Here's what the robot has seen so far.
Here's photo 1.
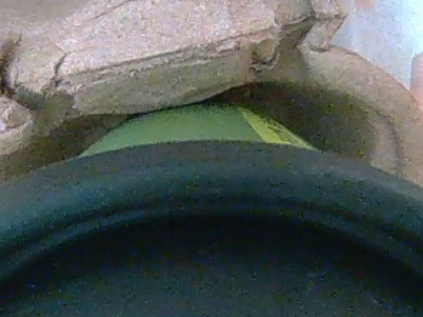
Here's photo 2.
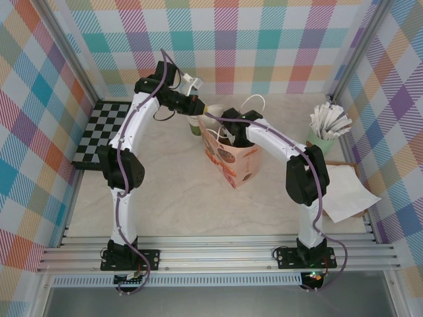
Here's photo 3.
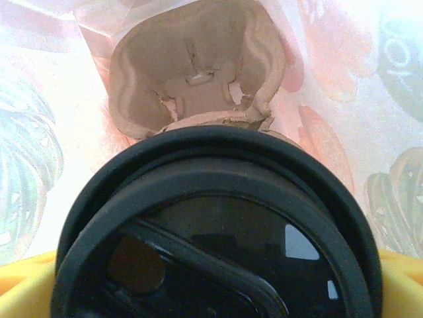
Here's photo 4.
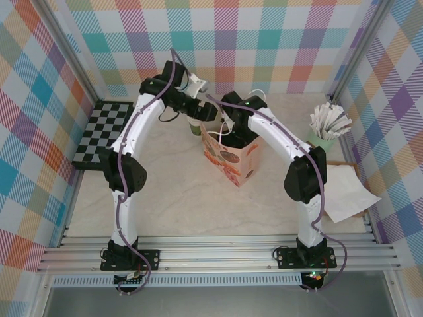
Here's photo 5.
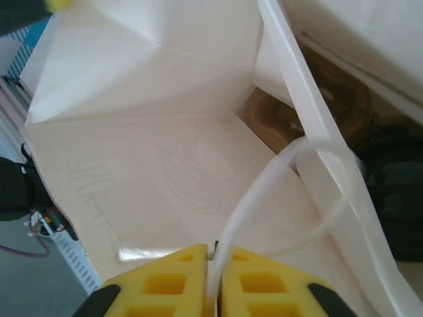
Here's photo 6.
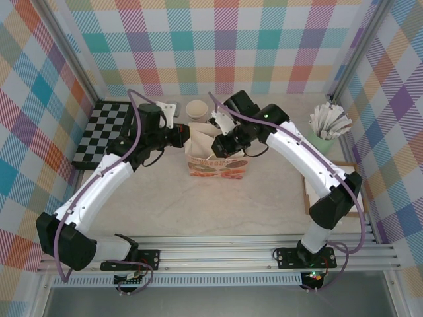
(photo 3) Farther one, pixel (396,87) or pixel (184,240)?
It's pixel (396,87).

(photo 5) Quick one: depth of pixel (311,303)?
Its depth is about 5.5 cm.

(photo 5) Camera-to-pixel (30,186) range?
Somewhere near 38.9 cm.

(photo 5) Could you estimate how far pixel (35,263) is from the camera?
Close to 50.0 cm.

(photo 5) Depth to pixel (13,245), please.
51.2 cm.

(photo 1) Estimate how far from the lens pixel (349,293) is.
Approximately 6.0 cm.

